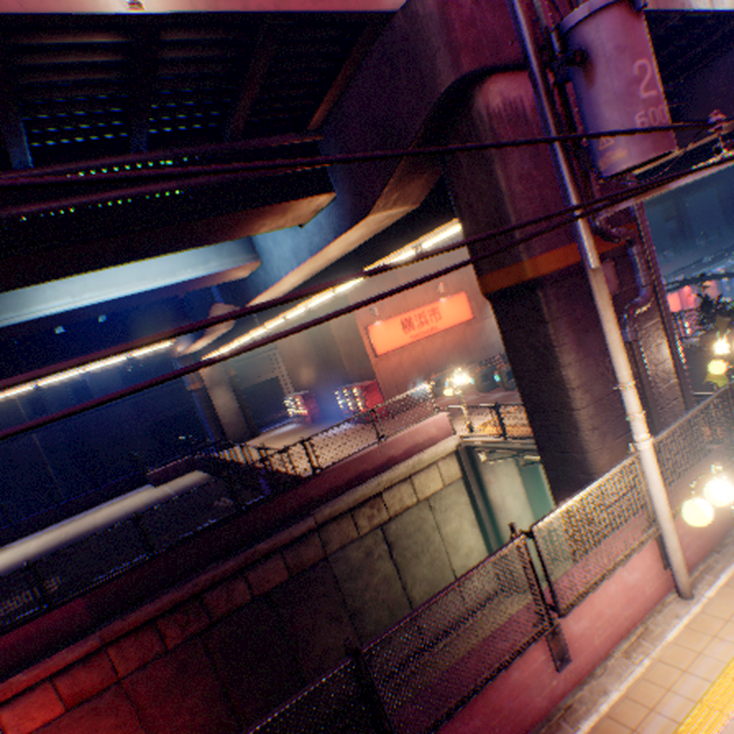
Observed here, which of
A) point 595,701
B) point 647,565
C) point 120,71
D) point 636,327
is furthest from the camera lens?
point 636,327

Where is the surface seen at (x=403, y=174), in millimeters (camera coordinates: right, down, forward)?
(699, -3523, 9960)

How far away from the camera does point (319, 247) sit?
42.6 feet

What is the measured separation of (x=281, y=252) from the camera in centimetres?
1490

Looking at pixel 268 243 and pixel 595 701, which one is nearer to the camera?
pixel 595 701

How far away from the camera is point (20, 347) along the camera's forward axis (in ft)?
75.2

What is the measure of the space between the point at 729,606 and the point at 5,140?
38.8 ft

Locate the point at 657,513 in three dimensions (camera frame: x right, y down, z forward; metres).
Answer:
(3.90, 1.96, 6.70)

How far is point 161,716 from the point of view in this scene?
43.8 ft

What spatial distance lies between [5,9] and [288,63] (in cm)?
435

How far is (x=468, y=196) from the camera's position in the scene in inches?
358

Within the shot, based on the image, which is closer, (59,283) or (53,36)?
(53,36)

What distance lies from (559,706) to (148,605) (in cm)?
1103

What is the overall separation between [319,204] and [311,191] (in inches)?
28.7

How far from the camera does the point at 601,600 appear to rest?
6369mm

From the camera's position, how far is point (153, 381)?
260 cm

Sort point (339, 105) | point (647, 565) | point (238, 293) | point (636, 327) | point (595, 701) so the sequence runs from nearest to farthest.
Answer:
point (595, 701)
point (647, 565)
point (636, 327)
point (339, 105)
point (238, 293)

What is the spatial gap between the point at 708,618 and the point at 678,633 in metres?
0.45

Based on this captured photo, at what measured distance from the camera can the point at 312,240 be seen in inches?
518

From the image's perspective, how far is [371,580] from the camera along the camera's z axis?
54.0ft

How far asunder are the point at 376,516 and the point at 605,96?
13814 millimetres

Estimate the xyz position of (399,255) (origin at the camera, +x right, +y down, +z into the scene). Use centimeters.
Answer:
(87, -280, 1357)

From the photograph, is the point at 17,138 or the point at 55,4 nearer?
the point at 55,4
